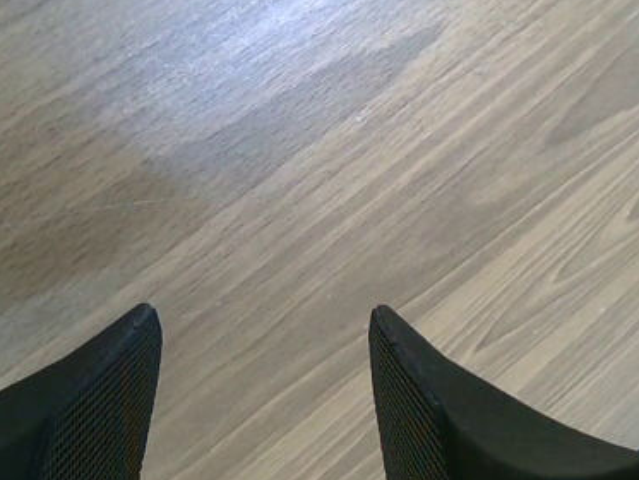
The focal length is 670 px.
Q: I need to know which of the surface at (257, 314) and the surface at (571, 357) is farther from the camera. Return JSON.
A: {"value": "surface at (571, 357)"}
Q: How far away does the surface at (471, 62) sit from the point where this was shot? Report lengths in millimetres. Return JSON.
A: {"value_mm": 206}
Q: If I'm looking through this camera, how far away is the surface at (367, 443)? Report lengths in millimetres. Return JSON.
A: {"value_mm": 252}
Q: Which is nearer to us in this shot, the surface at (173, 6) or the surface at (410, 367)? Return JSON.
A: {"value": "surface at (410, 367)"}
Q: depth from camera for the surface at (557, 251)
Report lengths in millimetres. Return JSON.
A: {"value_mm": 273}
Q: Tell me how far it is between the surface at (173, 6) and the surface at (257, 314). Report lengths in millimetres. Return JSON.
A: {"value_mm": 90}
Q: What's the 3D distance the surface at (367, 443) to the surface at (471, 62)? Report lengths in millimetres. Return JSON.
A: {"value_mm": 141}
